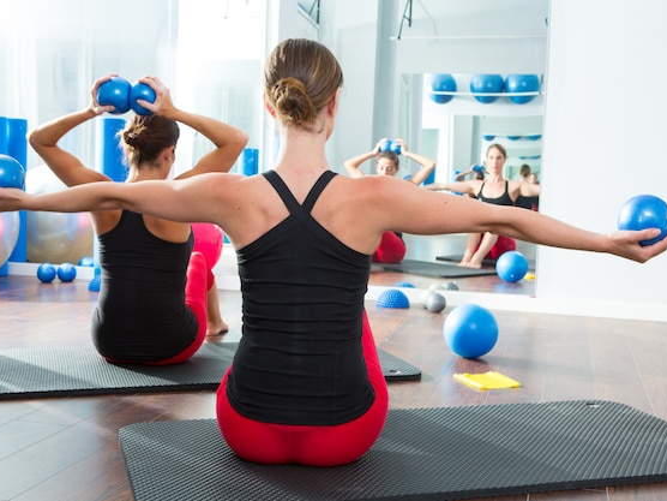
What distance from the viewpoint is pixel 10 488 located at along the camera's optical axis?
74.8 inches

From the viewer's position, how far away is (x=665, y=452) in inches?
89.9

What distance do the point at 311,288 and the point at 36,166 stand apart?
497 centimetres

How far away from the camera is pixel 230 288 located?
19.2 feet

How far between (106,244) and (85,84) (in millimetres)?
3443

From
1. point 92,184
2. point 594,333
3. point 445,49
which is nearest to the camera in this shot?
point 92,184

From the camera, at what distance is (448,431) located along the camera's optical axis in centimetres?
241

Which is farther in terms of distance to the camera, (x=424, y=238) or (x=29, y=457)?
(x=424, y=238)

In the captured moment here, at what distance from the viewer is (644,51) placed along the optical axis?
5.14 meters

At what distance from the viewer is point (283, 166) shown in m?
1.86

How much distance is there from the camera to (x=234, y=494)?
6.03ft

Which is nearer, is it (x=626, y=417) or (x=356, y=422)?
(x=356, y=422)

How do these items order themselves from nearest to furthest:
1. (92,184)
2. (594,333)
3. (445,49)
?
(92,184) < (594,333) < (445,49)

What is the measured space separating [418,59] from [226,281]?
2101mm

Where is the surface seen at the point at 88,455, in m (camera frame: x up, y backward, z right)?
(-0.55, -2.15, -0.66)

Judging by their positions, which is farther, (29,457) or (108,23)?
(108,23)

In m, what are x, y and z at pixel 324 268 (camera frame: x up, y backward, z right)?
(-0.04, -1.85, -0.02)

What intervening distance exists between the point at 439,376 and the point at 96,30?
13.3 feet

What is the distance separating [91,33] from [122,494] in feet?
15.7

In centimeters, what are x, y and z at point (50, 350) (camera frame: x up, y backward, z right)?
(-42, -337, -119)

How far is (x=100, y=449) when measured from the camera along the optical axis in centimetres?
220

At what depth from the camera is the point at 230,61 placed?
6.12 metres

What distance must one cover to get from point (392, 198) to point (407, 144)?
3.85 m
